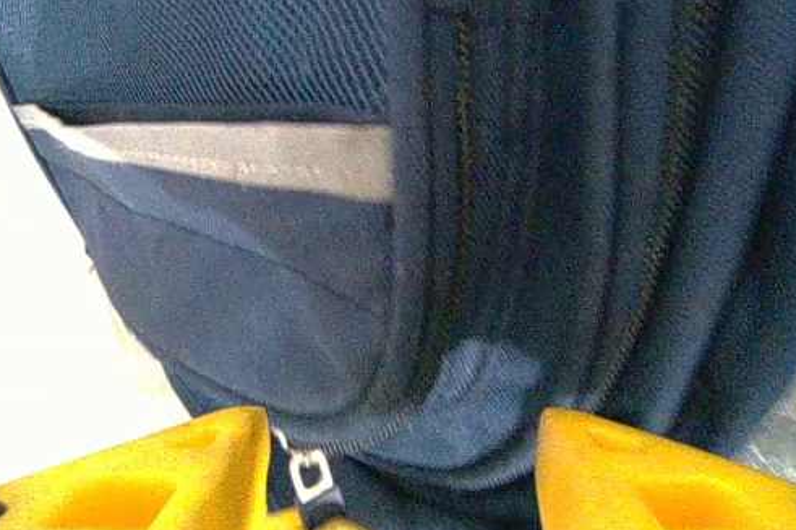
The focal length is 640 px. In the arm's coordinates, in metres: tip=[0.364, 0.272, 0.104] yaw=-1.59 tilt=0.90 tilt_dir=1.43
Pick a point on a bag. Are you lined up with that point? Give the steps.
Bag: at (441, 128)
Spot straight below the gripper: (490, 391)
Gap right in the picture: about 0.004 m
Gap up in the picture: about 0.047 m
Picture right, in the arm's axes = (cos(yaw), sin(yaw)) = (cos(-1.59), sin(-1.59)) = (-0.019, -1.000)
Picture up, in the arm's axes = (-sin(yaw), cos(yaw)) = (1.000, -0.019)
Move = gap right * picture right + gap up * picture up = 0.004 * (-0.019, -1.000) + 0.047 * (1.000, -0.019) = (0.047, -0.005) m
New position = tip + move = (0.364, 0.272) + (0.047, -0.005) = (0.411, 0.267) m
Distance to move = sqrt(0.047^2 + (-0.005)^2) = 0.047 m
Lined up (within 0.02 m)? 0.047 >= 0.02, so no
